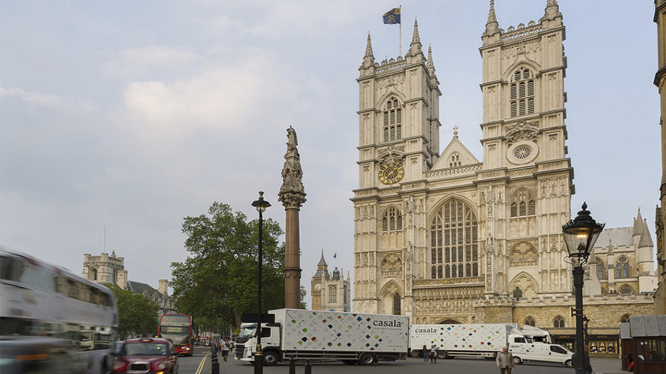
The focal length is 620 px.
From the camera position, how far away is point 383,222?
61.9 metres

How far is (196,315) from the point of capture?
5147 cm

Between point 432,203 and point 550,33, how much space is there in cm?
1900

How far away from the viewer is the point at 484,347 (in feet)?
123

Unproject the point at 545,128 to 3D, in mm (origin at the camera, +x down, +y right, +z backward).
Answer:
(-5192, 18834, -54719)

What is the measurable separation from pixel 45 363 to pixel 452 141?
5573 centimetres

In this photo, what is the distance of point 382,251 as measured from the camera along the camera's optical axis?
6094 cm

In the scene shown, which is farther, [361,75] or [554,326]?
[361,75]

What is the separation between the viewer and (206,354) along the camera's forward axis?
43.7 meters

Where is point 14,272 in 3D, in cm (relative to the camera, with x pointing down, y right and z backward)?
(155, -580, -1124)

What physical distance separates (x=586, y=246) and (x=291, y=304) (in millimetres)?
21418

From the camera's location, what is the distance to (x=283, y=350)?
92.7ft

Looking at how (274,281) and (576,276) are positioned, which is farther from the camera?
(274,281)

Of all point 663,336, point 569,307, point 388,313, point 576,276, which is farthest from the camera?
point 388,313

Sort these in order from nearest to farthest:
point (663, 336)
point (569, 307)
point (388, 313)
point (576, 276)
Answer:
point (576, 276), point (663, 336), point (569, 307), point (388, 313)

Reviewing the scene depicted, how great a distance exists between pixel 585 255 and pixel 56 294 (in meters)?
10.7

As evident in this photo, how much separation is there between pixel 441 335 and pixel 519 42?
32017 millimetres

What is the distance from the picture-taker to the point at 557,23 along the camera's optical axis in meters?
56.7

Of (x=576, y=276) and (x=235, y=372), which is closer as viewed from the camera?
(x=576, y=276)

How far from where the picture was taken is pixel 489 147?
2261 inches

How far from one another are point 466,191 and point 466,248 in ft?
17.6

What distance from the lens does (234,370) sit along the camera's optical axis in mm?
25141

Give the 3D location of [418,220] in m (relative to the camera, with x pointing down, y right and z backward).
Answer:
(3.25, 8.21, -59.22)
